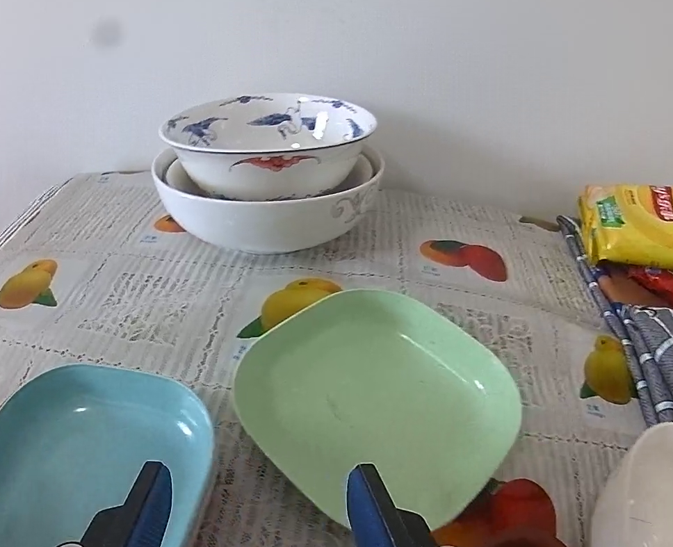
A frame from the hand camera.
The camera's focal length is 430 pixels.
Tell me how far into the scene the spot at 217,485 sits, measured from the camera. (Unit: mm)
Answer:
194 mm
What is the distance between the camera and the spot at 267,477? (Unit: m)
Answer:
0.201 m
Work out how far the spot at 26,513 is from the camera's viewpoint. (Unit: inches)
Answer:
6.0 in
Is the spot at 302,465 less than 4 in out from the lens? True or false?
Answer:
false
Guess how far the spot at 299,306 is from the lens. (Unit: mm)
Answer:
295 mm
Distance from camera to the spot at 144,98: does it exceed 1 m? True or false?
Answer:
false
